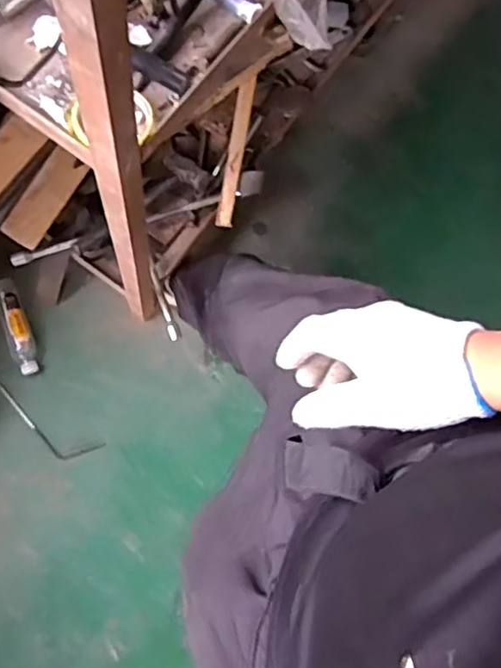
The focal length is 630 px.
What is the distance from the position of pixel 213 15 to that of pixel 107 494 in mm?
952

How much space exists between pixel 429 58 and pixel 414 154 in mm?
284

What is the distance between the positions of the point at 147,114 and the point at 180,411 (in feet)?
2.618

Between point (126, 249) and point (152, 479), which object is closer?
point (126, 249)

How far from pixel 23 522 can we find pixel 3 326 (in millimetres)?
398

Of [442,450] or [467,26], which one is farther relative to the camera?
[467,26]

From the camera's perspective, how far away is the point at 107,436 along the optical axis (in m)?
1.358

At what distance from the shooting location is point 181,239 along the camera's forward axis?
4.438 ft

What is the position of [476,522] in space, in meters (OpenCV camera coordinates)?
(0.110, 0.090, 0.315)

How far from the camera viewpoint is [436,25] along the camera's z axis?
1606 millimetres

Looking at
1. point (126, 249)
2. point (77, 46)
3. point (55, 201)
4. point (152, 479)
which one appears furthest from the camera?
point (152, 479)

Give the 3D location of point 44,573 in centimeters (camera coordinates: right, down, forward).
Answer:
(-39.7, 45.8, 126.8)

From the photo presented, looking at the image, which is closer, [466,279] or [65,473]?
[65,473]

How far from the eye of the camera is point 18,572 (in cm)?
126.8

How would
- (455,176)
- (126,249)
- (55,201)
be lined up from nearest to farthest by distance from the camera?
(126,249) → (55,201) → (455,176)

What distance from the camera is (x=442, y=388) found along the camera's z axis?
42.9 cm

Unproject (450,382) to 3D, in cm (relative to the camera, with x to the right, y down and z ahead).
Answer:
(13.4, 3.2, 42.7)

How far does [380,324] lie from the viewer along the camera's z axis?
0.461 m

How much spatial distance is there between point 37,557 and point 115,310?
1.683 feet

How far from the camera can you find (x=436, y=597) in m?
0.297

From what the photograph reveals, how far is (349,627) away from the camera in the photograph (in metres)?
0.328

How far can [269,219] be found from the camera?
145.7cm

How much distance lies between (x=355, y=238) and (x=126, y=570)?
89.8 cm
